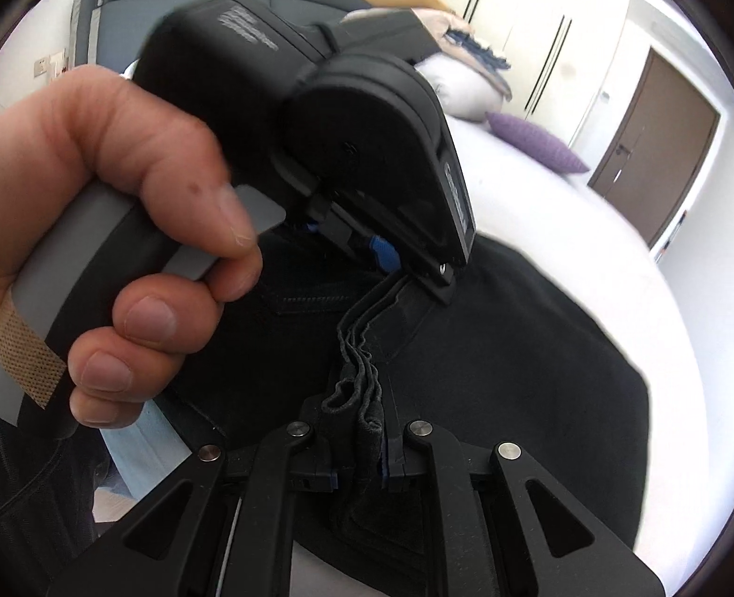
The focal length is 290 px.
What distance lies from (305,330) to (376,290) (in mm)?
44

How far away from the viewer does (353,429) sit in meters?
0.080

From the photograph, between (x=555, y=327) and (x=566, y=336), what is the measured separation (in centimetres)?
1.2

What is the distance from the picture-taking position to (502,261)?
22.4 centimetres

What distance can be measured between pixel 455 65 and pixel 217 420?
1062mm

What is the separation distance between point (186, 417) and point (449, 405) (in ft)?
0.446

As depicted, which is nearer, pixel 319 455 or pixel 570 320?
pixel 319 455

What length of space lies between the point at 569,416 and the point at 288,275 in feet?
0.666

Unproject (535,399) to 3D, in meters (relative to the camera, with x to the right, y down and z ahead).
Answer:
(0.103, 0.061, 0.148)

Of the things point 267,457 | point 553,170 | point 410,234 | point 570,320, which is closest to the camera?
point 267,457

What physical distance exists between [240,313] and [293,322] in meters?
0.033

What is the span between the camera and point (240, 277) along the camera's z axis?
7.8 centimetres

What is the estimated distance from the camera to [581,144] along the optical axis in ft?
5.436

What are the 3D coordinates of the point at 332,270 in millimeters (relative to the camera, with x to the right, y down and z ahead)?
(-22, -18, 181)

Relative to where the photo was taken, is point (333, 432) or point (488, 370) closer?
point (333, 432)

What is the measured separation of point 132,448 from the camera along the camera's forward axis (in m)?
0.095

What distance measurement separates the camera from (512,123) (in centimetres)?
80.9

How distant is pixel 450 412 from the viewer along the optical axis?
0.137 m

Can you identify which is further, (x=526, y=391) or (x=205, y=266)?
(x=526, y=391)

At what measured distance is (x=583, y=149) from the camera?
1.663 meters

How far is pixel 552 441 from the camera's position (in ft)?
0.434

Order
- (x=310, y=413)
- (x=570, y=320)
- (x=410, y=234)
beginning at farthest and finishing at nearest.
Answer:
(x=570, y=320) > (x=410, y=234) > (x=310, y=413)

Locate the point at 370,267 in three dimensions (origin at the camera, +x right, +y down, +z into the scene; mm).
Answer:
(2, -19, 179)
